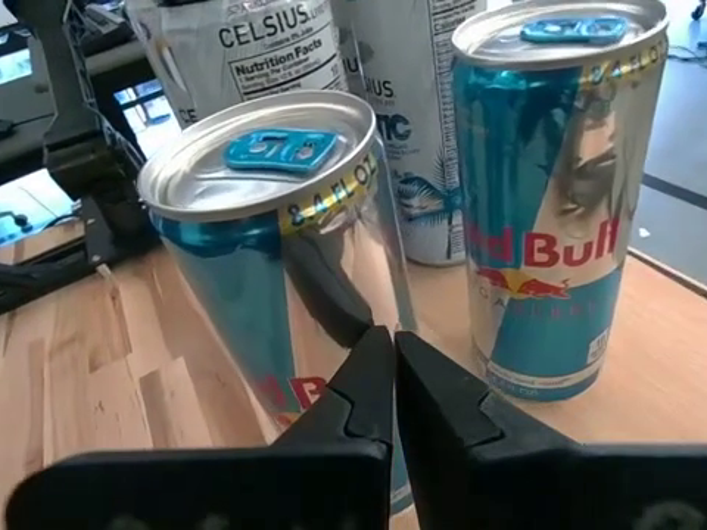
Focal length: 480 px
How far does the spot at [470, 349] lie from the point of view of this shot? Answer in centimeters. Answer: It's roughly 21.3 cm from the lens.
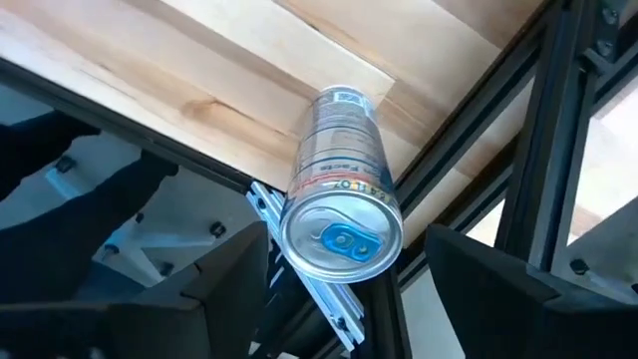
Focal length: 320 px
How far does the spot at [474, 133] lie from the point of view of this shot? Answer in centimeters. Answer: It's roughly 22.8 cm from the lens.
